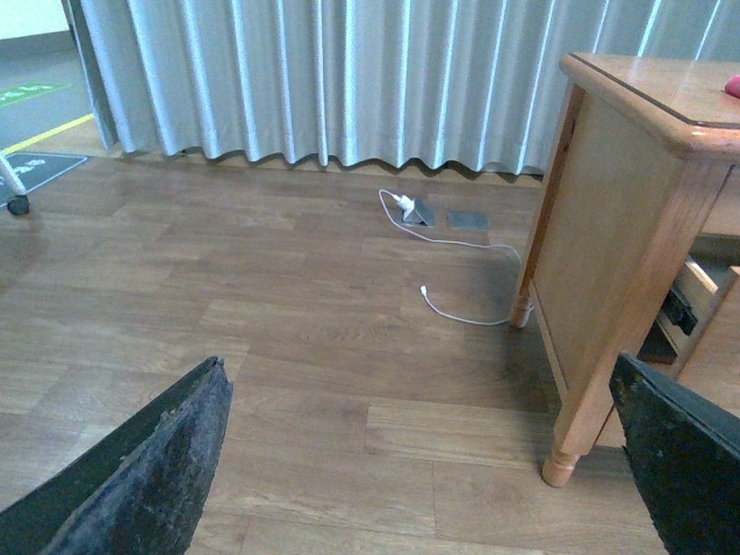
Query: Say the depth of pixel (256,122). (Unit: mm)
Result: 1648
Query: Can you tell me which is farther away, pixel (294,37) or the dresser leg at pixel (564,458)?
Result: pixel (294,37)
